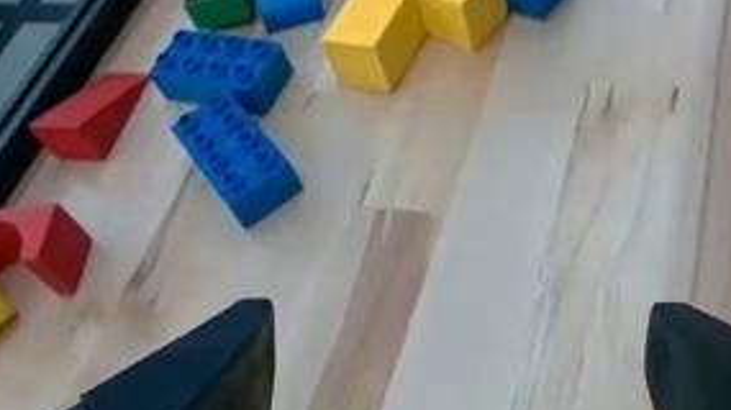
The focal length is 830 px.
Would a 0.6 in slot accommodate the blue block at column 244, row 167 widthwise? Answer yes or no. No.
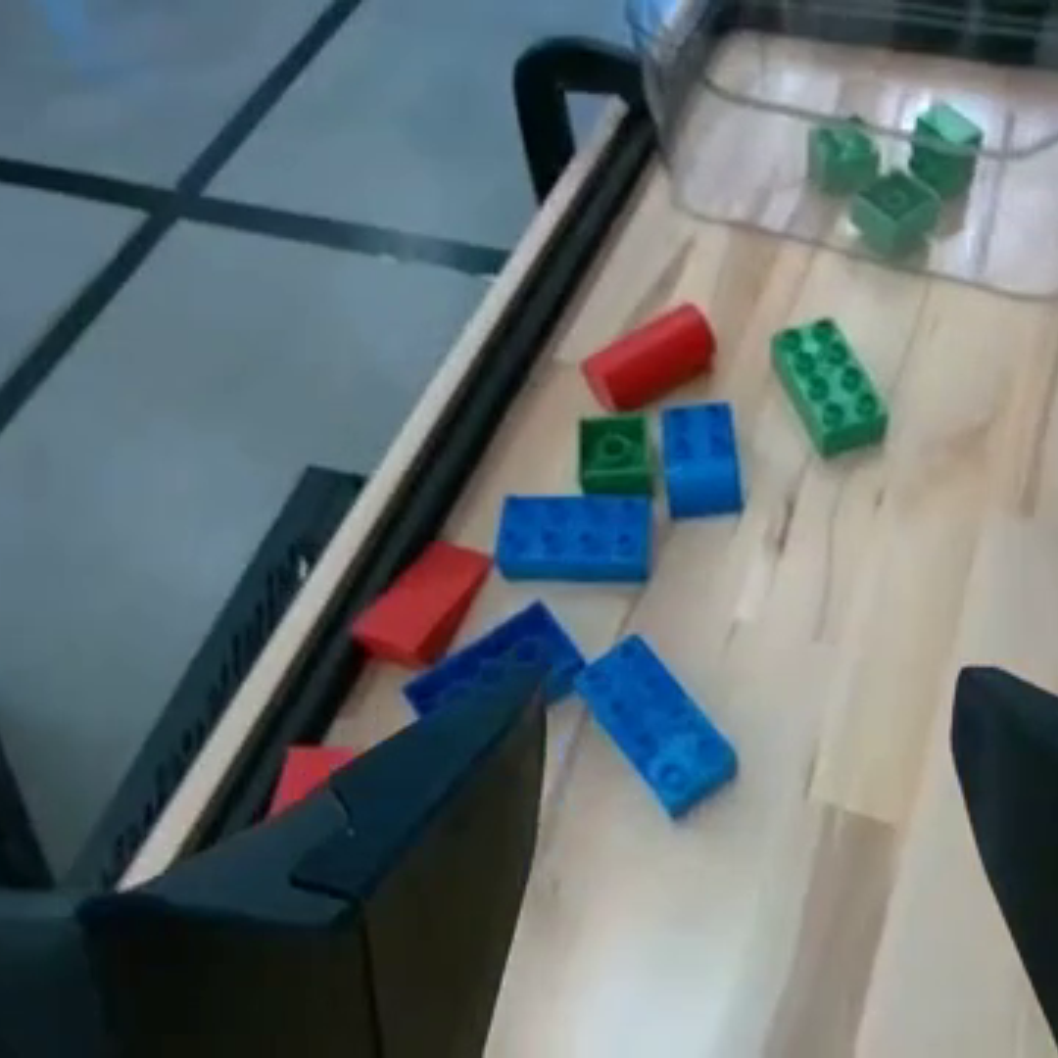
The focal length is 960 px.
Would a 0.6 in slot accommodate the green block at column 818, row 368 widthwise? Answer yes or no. No.
